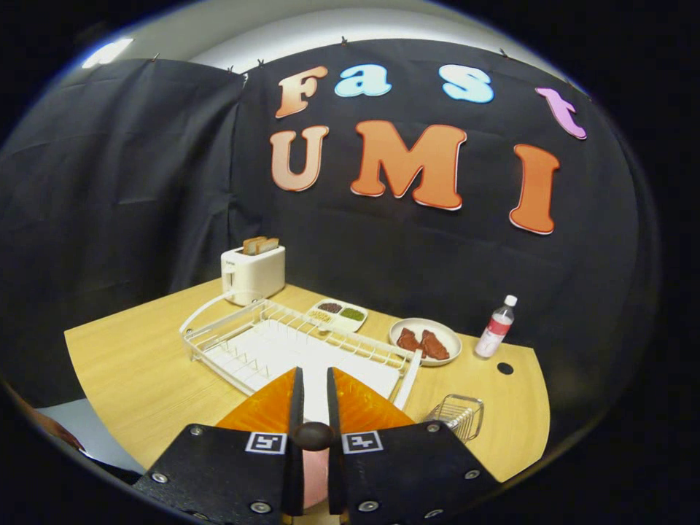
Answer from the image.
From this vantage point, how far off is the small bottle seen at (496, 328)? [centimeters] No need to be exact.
roughly 49 cm
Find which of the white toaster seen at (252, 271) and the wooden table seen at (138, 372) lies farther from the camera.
the white toaster
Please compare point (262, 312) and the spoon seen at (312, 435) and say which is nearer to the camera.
the spoon seen at (312, 435)
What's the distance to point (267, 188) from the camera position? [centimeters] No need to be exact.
roughly 92 cm
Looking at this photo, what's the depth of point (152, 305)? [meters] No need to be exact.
roughly 0.48 m
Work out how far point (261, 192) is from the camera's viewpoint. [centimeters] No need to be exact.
roughly 94 cm
